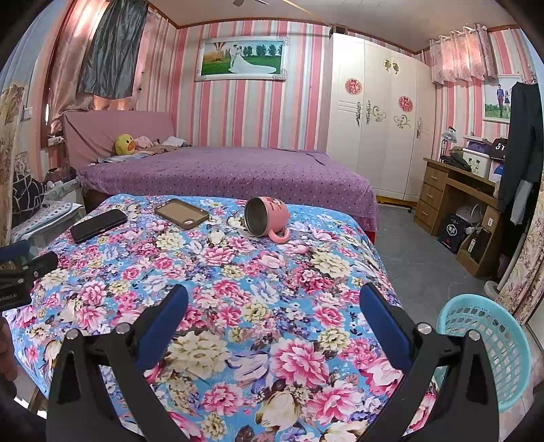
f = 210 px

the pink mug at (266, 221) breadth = 9.3 cm.
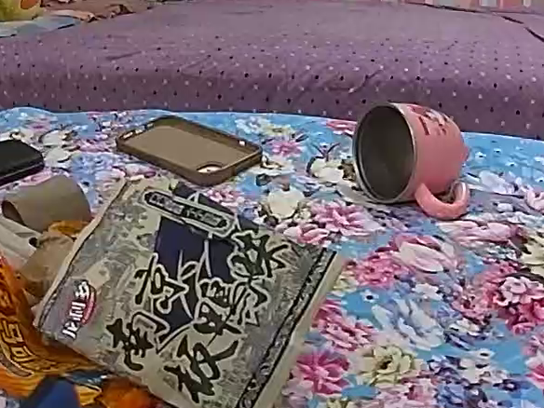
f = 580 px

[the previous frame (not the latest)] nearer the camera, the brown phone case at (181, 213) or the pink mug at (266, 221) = The pink mug.
